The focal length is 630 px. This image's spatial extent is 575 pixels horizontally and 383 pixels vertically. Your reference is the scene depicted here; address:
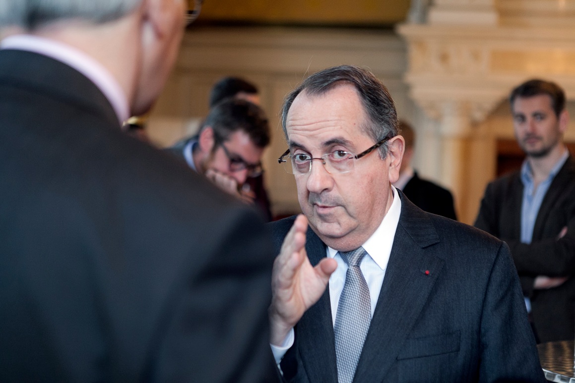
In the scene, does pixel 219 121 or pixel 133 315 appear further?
pixel 219 121

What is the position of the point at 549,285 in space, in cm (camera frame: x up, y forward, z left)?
(-47, 319, -133)

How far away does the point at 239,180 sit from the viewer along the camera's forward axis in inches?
135

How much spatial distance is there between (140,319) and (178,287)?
0.05m

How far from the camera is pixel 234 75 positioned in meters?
7.30

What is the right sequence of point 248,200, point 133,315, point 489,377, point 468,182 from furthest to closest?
1. point 468,182
2. point 248,200
3. point 489,377
4. point 133,315

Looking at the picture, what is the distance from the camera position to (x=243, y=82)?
4422mm

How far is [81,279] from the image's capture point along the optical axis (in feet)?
2.25

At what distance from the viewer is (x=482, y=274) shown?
1.73 meters

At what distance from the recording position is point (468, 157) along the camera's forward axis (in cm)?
672

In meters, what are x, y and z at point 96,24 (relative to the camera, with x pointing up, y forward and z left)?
(0.20, 0.76, 0.23)

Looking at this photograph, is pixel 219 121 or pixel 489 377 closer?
pixel 489 377

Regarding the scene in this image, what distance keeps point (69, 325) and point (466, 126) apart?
6136mm

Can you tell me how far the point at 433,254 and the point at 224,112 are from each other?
1986 millimetres

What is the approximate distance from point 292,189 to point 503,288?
18.1 feet

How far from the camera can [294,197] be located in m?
7.22

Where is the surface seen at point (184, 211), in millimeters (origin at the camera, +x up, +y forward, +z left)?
(-22, 700, 115)

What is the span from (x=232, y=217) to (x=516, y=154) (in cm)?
677

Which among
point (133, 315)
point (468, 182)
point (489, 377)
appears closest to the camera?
point (133, 315)

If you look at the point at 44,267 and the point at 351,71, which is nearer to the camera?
the point at 44,267

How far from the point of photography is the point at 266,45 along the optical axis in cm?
719

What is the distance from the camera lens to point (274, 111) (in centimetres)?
730

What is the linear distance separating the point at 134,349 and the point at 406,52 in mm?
6702
